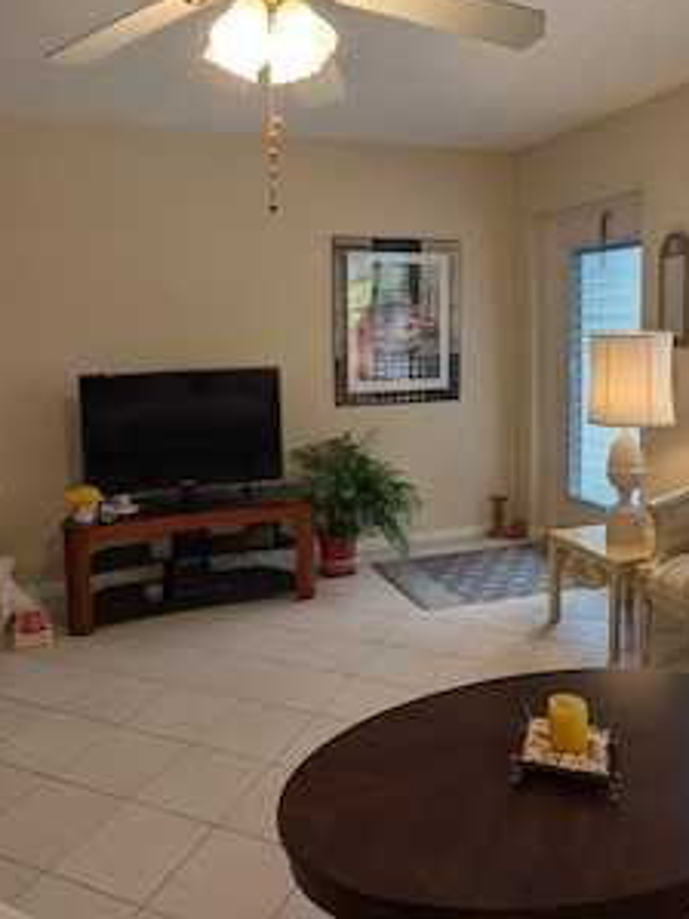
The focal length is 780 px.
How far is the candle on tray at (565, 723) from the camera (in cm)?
155.9
